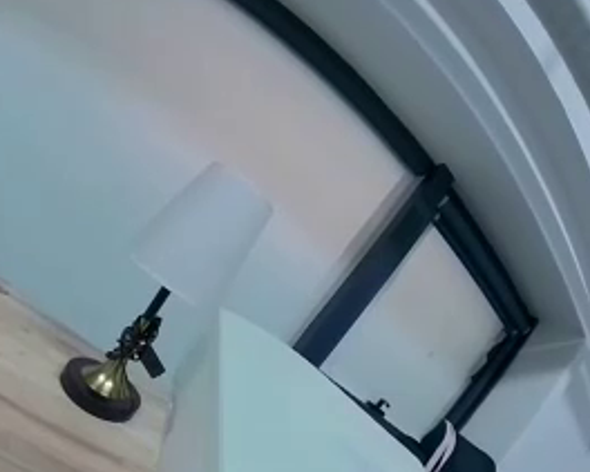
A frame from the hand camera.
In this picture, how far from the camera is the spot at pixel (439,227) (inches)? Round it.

48 inches

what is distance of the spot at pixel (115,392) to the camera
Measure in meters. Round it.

0.39 meters

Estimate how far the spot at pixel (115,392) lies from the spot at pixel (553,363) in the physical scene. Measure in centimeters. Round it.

161 centimeters

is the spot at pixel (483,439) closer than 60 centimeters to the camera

no

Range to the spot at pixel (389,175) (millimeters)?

1205 millimeters

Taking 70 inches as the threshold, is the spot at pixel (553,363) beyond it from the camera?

no

